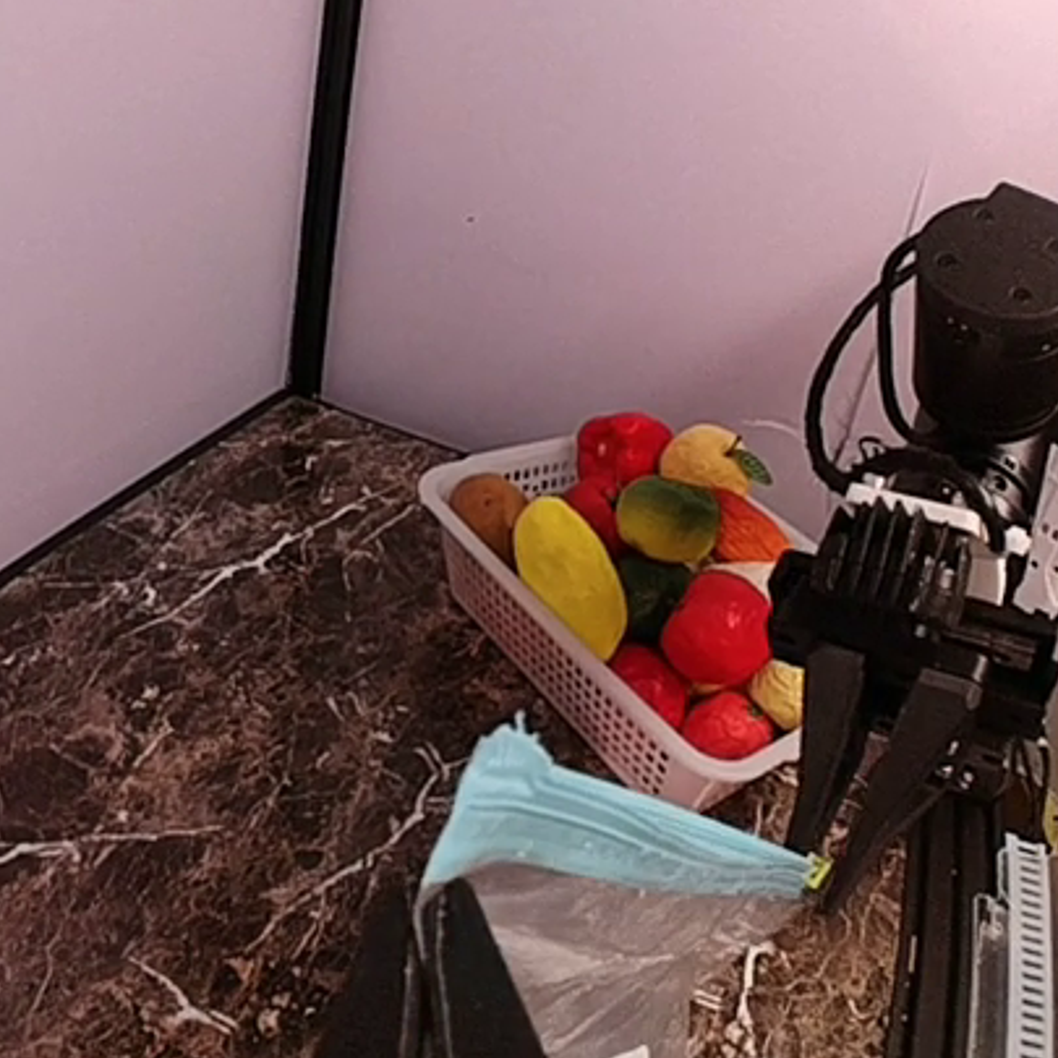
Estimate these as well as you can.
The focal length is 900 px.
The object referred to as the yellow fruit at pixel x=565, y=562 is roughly 4.0 inches long.
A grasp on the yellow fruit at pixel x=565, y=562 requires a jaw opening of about 2.0 inches.
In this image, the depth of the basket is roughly 20.2 inches.
